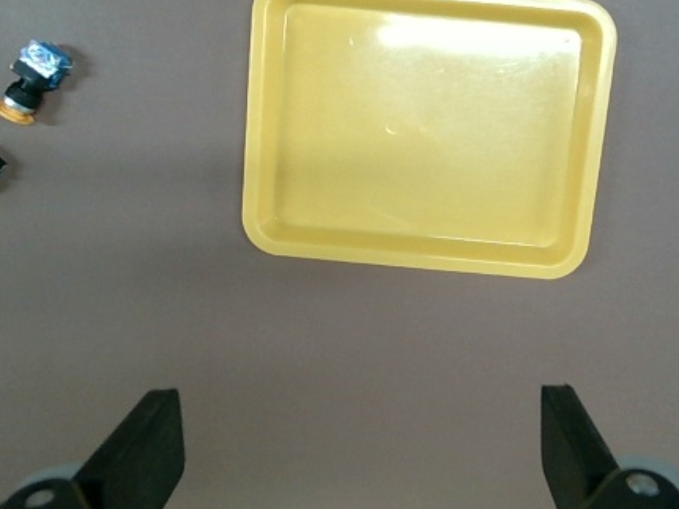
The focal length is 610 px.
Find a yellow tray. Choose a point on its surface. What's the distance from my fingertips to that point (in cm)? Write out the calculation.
Where the fingertips would meet: at (362, 397), depth: about 16.4 cm
Yellow tray: at (427, 118), depth: about 59.5 cm
Ahead = object depth - fingertip depth = 59.5 - 16.4 = 43.1 cm
Right of the fingertips: about 3.6 cm
Down from the fingertips: about -11.5 cm
Total distance = sqrt(ahead^2 + right^2 + down^2) = sqrt(43.1^2 + 3.6^2 + (-11.5)^2) = 44.8 cm
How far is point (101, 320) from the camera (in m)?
0.633
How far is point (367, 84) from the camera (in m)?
0.591
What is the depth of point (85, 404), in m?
0.647
